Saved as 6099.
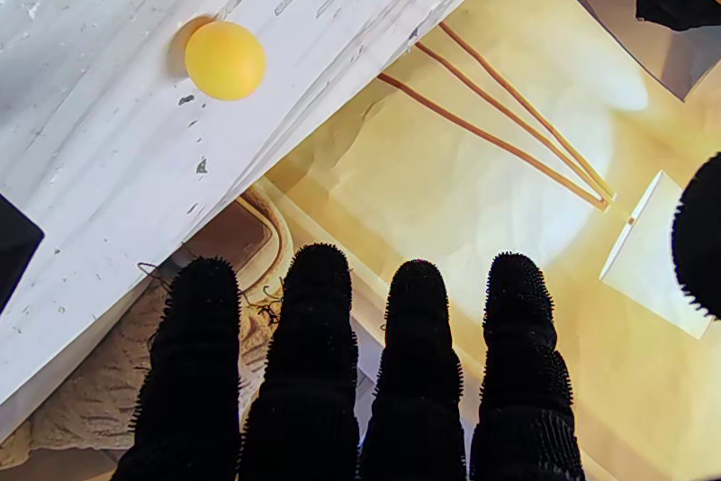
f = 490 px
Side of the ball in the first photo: left.
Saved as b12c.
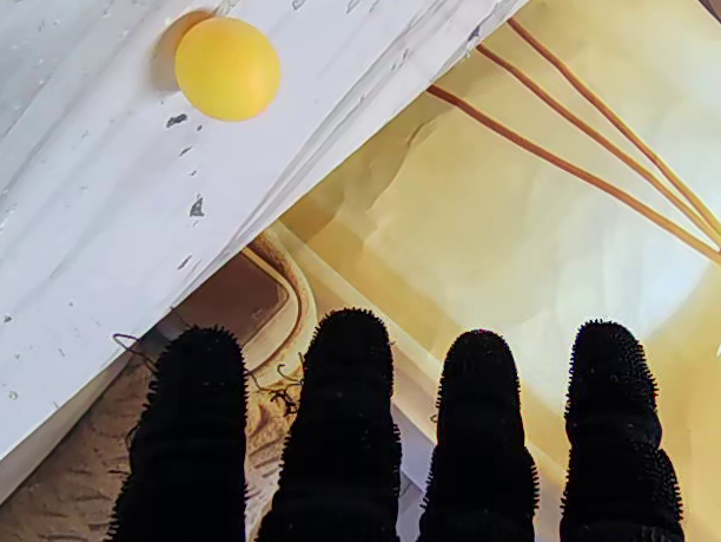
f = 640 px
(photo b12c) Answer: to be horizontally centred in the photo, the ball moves right.
